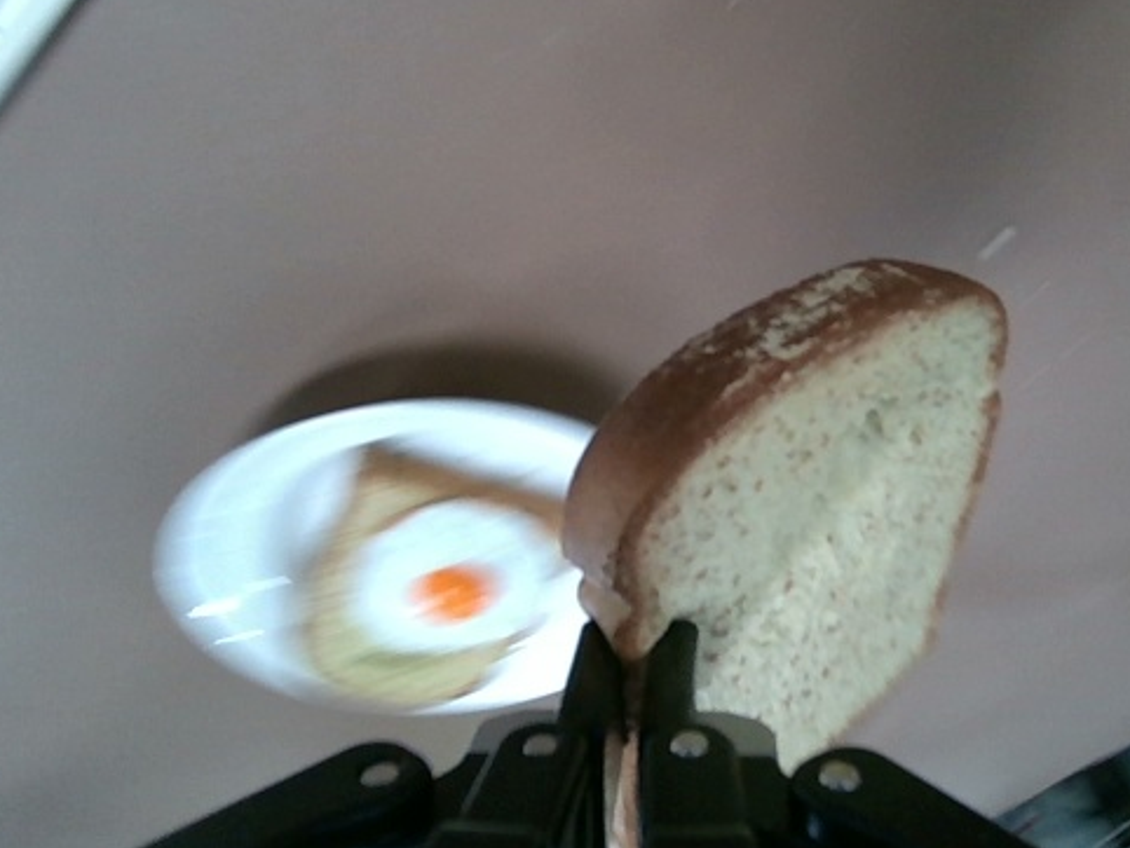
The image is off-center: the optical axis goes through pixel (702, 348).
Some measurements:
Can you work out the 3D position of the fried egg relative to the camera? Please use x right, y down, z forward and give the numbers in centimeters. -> (-10.9, 10.2, 40.4)
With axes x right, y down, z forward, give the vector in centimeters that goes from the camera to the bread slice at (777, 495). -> (1.3, 2.6, 16.2)
